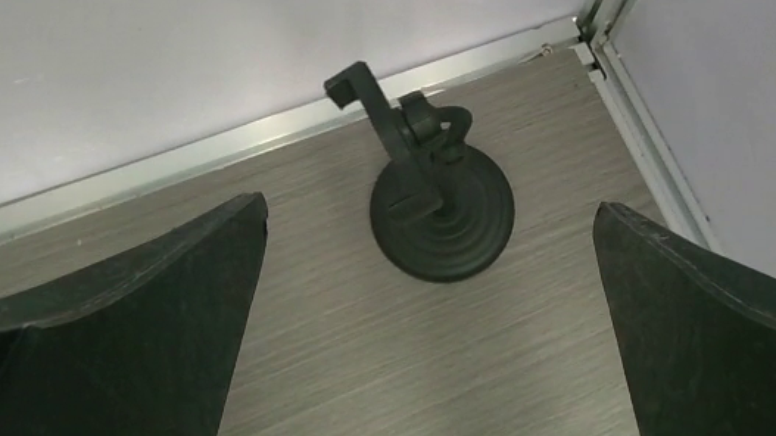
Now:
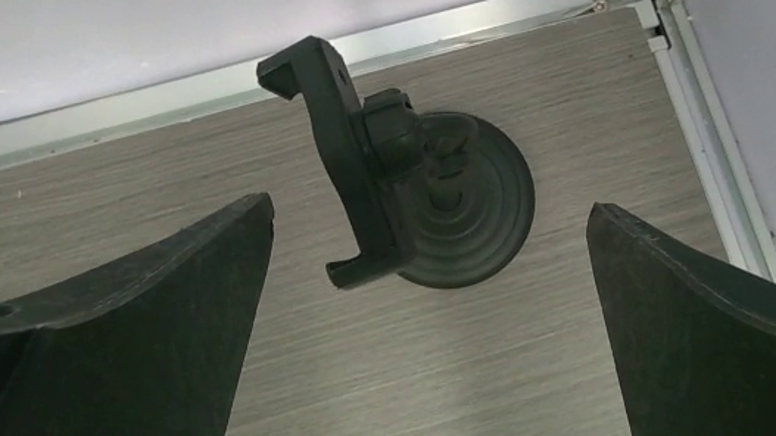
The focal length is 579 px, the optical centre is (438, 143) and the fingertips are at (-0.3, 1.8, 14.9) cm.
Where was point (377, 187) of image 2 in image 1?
[415, 154]
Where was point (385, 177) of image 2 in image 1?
[418, 147]
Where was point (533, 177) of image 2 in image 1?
[511, 185]
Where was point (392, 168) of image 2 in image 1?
[422, 140]
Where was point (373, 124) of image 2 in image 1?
[408, 112]
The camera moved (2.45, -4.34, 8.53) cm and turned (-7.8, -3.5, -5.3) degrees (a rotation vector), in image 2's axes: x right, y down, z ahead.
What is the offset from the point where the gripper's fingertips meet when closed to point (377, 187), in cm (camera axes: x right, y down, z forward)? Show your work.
In image 1: (415, 154)
Lens distortion: small
Corrected for the turn = (415, 154) rotated by (7.8, 3.5, 5.3) degrees = (453, 74)
Disparity in y = 74 - 187 = -113 px
Pixels from centre = 74 - 143 = -69 px
Depth = (focal length · move down - pixels from centre · move ahead) / disparity = (579 · (-4.34) - (-69) · 8.53) / (-113) = (-2512.86 - (-588.57)) / (-113) = -1924.29 / (-113) = 17.0 cm
Right of the camera = (x - centre x) · depth / focal length = (377 - 438) · 17.0 / 579 = -1.8 cm
Down from the camera = (y - centre y) · depth / focal length = (187 - 143) · 17.0 / 579 = 1.3 cm
Offset = (right, down, depth) - fingertips = (-1.8, 1.3, 17.0) - (-0.3, 1.8, 14.9) = (-1.5, -0.5, 2.1) cm
Between the fingers? no
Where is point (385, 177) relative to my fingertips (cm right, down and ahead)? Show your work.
In image 1: (418, 147)
Lens distortion: small
Corrected for the turn = (418, 147) rotated by (7.8, 3.5, 5.3) degrees = (457, 68)
Disparity in y = 68 - 177 = -109 px
Pixels from centre = 68 - 143 = -75 px
Depth = (focal length · move down - pixels from centre · move ahead) / disparity = (579 · (-4.34) - (-75) · 8.53) / (-109) = (-2512.86 - (-639.75)) / (-109) = -1873.11 / (-109) = 17.2 cm
Right of the camera = (x - centre x) · depth / focal length = (385 - 438) · 17.2 / 579 = -1.6 cm
Down from the camera = (y - centre y) · depth / focal length = (177 - 143) · 17.2 / 579 = 1.0 cm
Offset = (right, down, depth) - fingertips = (-1.6, 1.0, 17.2) - (-0.3, 1.8, 14.9) = (-1.3, -0.8, 2.3) cm
Between the fingers? no
